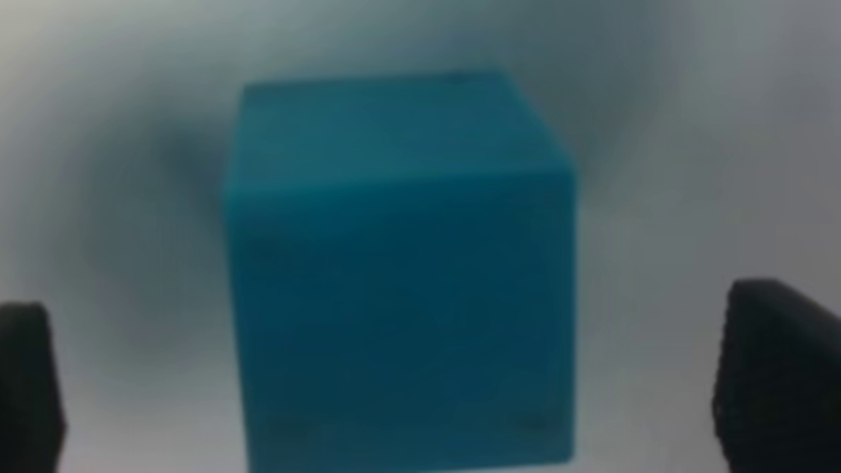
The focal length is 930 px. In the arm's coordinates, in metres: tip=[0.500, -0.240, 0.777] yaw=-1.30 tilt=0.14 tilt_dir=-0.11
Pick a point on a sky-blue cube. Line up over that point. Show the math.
Sky-blue cube: at (400, 271)
Going straight down, the gripper lands at: (376, 346)
Gap right in the picture ≈ 0.002 m
Gap up in the picture ≈ 0.015 m
Picture right, in the arm's axes = (cos(yaw), sin(yaw)) = (cos(-1.30), sin(-1.30)) = (0.267, -0.964)
Picture up, in the arm's axes = (-sin(yaw), cos(yaw)) = (0.964, 0.267)
Move = gap right · picture right + gap up · picture up = 0.002 · (0.267, -0.964) + 0.015 · (0.964, 0.267) = (0.015, 0.002) m
Target = tip + move = (0.500, -0.240) + (0.015, 0.002) = (0.515, -0.238) m
Length of the move = √(0.015² + 0.002²) = 0.015 m
Lined up already (within 0.02 m)? 0.015 < 0.02, so yes
